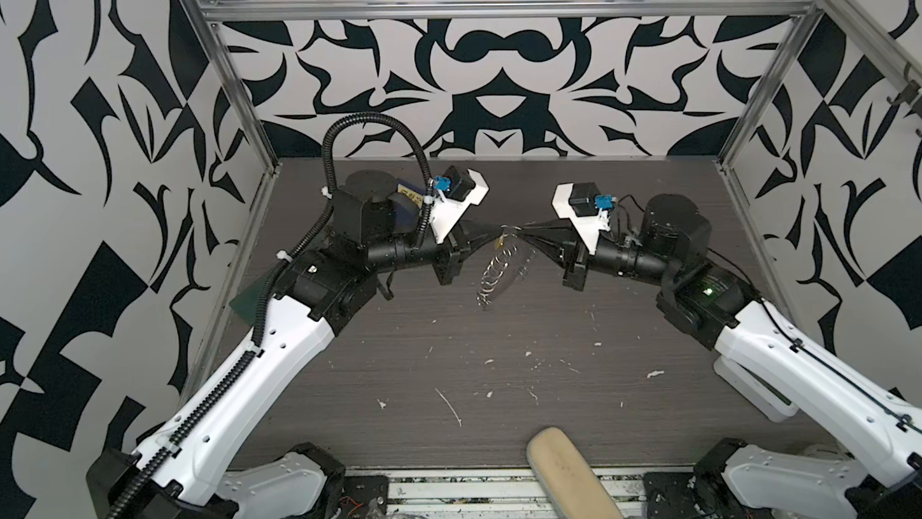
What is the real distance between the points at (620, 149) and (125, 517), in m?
1.155
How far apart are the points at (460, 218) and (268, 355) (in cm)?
24.6
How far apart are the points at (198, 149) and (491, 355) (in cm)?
72.2
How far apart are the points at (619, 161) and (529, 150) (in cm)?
23.1
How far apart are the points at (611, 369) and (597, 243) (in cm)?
40.5
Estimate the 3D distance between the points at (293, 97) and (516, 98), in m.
0.521
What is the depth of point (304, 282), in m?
0.500
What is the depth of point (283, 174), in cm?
120.4
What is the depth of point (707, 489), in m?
0.658
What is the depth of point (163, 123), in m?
0.867
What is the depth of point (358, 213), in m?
0.494
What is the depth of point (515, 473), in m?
0.787
